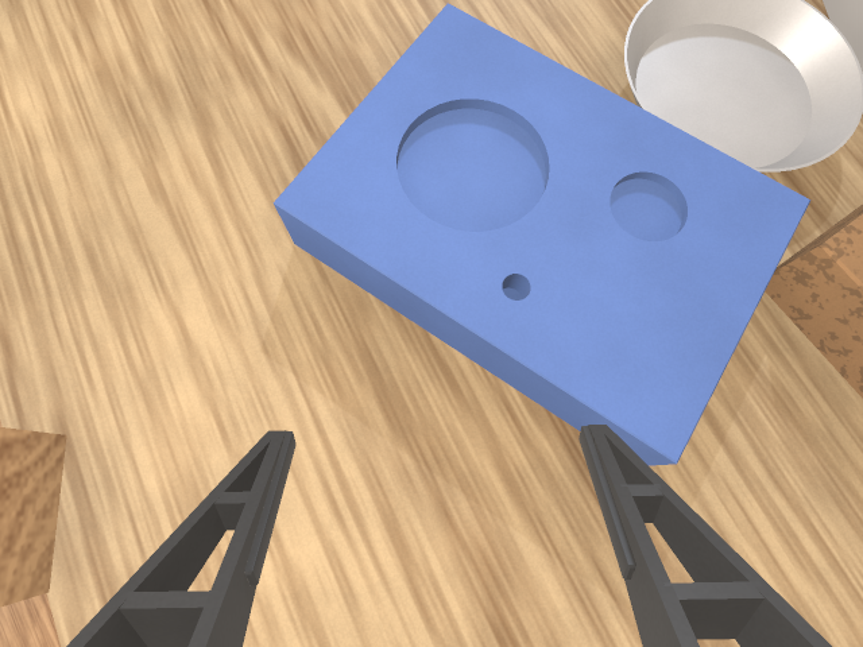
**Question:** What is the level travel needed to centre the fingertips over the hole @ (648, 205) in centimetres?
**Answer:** 9.7 cm.

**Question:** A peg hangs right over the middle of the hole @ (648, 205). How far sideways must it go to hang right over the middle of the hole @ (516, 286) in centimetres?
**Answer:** 5.0 cm.

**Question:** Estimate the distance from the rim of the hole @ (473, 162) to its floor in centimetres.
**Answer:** 0.5 cm.

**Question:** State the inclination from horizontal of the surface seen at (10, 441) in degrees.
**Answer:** 90 deg.

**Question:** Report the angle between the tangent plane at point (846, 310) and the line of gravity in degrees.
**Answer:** 0 deg.

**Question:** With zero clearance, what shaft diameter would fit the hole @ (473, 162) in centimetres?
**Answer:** 4.8 cm.

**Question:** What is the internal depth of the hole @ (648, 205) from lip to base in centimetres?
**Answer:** 0.4 cm.

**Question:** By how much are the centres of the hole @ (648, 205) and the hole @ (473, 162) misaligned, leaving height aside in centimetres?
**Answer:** 5.6 cm.

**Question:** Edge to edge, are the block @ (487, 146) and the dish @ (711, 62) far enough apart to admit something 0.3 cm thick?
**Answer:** Yes.

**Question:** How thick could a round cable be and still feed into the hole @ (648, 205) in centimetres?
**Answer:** 2.4 cm.

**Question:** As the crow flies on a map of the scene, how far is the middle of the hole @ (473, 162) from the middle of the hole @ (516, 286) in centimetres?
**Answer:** 4.3 cm.

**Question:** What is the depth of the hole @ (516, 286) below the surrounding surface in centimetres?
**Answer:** 1.2 cm.

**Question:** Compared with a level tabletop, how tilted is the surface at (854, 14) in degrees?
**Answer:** 90 deg.

